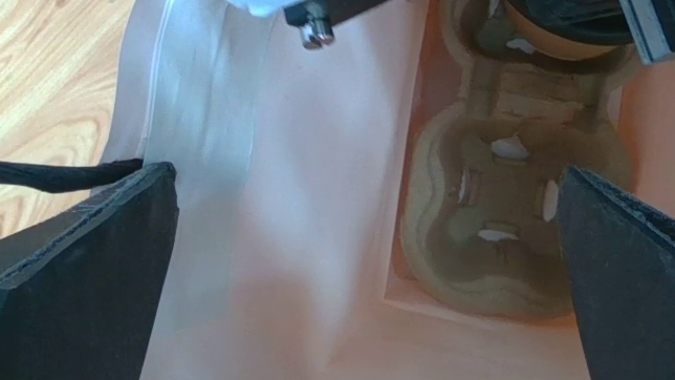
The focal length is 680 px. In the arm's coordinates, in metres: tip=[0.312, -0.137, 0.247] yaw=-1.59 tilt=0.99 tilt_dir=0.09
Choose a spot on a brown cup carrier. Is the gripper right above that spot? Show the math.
Brown cup carrier: at (510, 125)
Where the gripper would land: (432, 177)
Offset right in the image ≈ 0.040 m
Offset up in the image ≈ 0.027 m
Image right, in the arm's axes = (cos(yaw), sin(yaw)) = (cos(-1.59), sin(-1.59)) = (-0.019, -1.000)
Image up, in the arm's axes = (-sin(yaw), cos(yaw)) = (1.000, -0.019)
Move = offset right · image right + offset up · image up = 0.040 · (-0.019, -1.000) + 0.027 · (1.000, -0.019) = (0.026, -0.041) m
Target = tip + move = (0.312, -0.137) + (0.026, -0.041) = (0.338, -0.178) m
Distance to move = √(0.026² + (-0.041)²) = 0.049 m
Lined up (within 0.02 m)? 0.049 ≥ 0.02, so no
